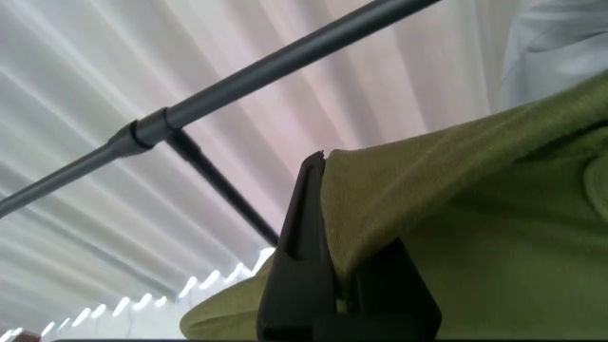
Which one's nearer, the surface at (182,194) or the surface at (359,125)? surface at (359,125)
camera to the surface at (299,25) distance pls
Measure in m. Just the number. 0.849
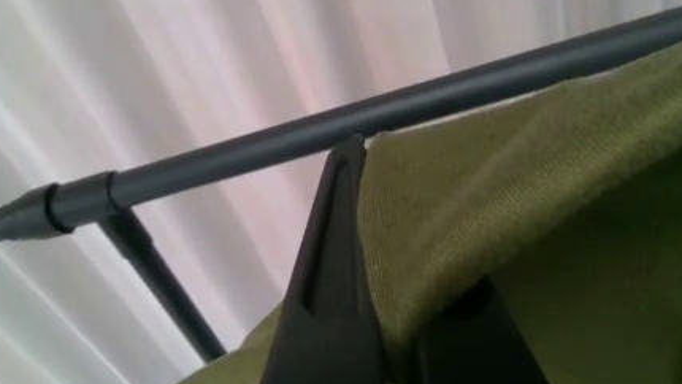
Which one's nearer, the surface at (592,45) or the surface at (134,140)? surface at (592,45)
camera to the surface at (124,334) distance pls
Measure in m. Just the number. 1.369
